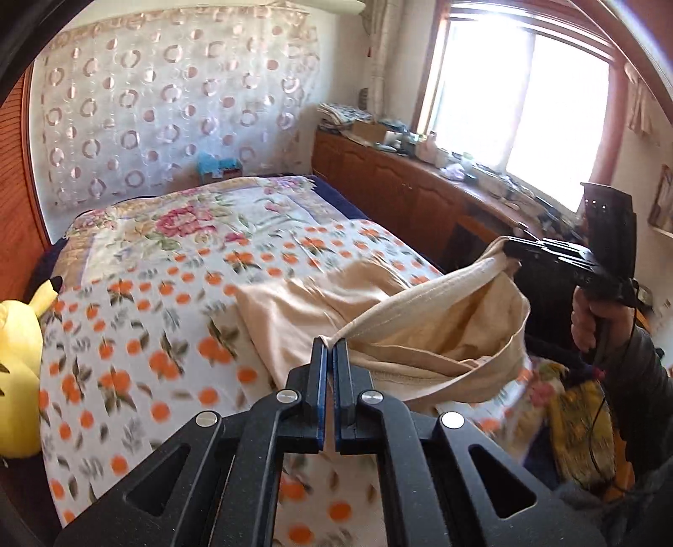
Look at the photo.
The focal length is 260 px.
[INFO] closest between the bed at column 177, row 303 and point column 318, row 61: The bed at column 177, row 303.
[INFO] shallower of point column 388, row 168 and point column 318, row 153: Point column 388, row 168.
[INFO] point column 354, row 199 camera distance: 6.3 feet.
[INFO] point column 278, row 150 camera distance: 6.4 feet.
